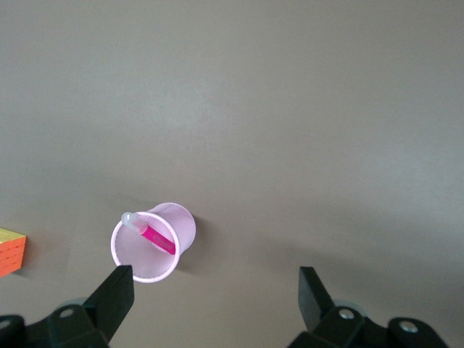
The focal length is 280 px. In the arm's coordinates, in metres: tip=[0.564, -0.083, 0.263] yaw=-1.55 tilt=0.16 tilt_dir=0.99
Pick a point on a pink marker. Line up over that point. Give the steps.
Pink marker: pixel (129, 219)
Going straight down, the gripper lands at: (250, 218)
Gap right in the image ≈ -0.134 m
Gap up in the image ≈ 0.015 m
Image right, in the arm's axes = (cos(yaw), sin(yaw)) = (cos(-1.55), sin(-1.55)) = (0.021, -1.000)
Image up, in the arm's axes = (-sin(yaw), cos(yaw)) = (1.000, 0.021)
Move = gap right × image right + gap up × image up = -0.134 × (0.021, -1.000) + 0.015 × (1.000, 0.021) = (0.012, 0.134) m
Goal = tip + move = (0.564, -0.083) + (0.012, 0.134) = (0.576, 0.051) m
Distance to move = √(0.012² + 0.134²) = 0.135 m
Lined up before moving (within 0.02 m)? 0.135 ≥ 0.02, so no
